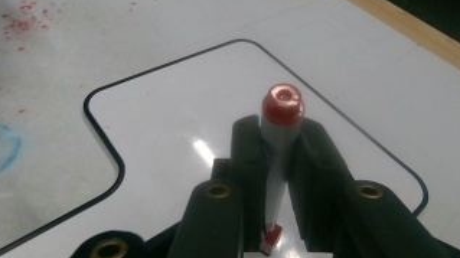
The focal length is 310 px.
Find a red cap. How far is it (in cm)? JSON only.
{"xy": [281, 103], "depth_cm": 8.5}
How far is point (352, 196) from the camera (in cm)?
7.0
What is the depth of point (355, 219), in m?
0.065
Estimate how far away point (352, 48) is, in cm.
32.0
